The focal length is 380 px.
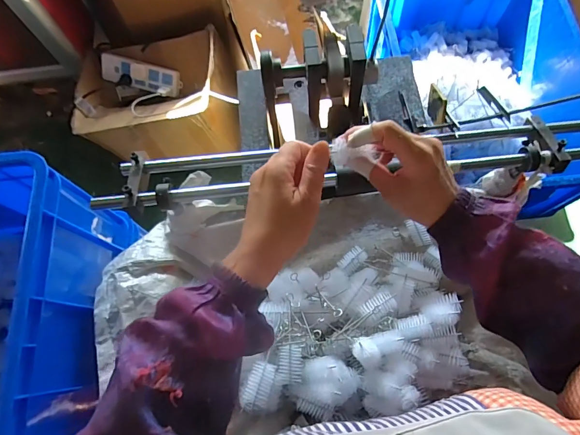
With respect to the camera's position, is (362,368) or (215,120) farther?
(215,120)

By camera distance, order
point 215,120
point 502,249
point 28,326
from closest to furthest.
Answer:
1. point 502,249
2. point 28,326
3. point 215,120

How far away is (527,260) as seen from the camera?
0.320 metres

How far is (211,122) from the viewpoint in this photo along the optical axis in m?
1.123

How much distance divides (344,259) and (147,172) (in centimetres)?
29.4

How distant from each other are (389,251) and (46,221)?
0.464 metres

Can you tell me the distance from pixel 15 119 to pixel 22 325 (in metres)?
1.404

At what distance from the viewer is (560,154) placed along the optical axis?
0.454m

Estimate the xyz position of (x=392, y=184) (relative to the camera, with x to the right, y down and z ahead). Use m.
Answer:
(0.093, -0.030, 0.337)

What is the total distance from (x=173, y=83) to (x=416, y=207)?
1.100 metres

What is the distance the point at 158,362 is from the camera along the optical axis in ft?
0.926

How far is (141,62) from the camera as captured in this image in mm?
1218

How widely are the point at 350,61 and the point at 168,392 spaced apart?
0.456 metres

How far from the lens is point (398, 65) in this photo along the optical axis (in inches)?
26.25

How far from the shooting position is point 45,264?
0.512 meters

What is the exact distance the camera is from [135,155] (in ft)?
1.687

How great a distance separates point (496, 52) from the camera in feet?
3.181

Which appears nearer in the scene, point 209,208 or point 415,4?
point 209,208

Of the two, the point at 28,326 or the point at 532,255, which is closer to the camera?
the point at 532,255

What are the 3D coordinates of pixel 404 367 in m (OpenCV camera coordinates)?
(0.127, 0.165, 0.412)

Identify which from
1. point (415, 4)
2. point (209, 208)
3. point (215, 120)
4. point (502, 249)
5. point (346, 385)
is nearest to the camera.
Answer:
point (502, 249)

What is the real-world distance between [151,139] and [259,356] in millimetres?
872

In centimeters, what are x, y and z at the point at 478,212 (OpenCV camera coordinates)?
(16.7, -0.4, 32.5)
